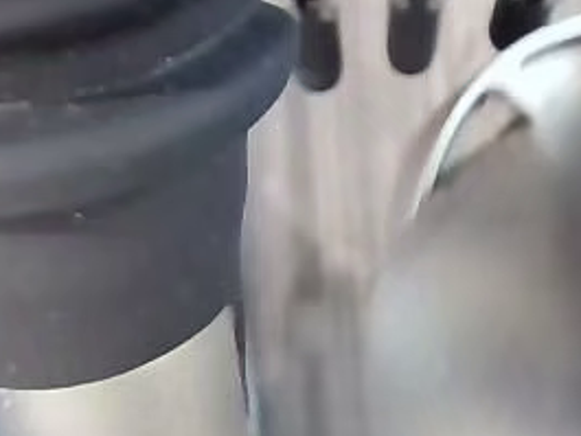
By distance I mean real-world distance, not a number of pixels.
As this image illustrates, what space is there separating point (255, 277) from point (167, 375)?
59.4 cm

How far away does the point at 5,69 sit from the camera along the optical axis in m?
0.047

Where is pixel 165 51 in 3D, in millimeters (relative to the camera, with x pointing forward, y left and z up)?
(51, 9, 13)

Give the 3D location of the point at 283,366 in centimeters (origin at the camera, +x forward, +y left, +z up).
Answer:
(68.0, 0.4, -14.6)

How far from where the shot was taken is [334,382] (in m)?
0.683

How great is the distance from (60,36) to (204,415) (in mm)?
39

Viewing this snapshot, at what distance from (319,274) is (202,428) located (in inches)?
24.34

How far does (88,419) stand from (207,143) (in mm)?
26

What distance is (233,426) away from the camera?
2.88 inches

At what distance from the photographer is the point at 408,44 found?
0.175 m

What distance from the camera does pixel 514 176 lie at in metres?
0.091

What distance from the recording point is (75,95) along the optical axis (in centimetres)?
4.9

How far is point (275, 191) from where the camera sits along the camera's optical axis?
0.699 metres

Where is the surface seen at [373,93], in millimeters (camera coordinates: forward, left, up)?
(645, -82, 124)

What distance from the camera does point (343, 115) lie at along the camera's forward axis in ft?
2.168

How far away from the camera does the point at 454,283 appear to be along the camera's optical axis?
3.66 inches

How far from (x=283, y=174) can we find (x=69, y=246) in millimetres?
643
